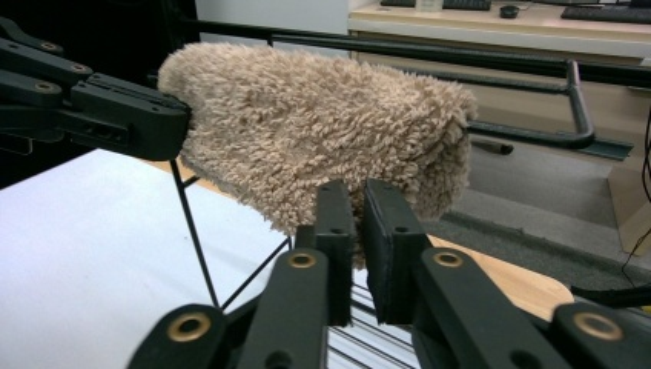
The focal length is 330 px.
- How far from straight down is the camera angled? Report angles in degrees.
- around 55°
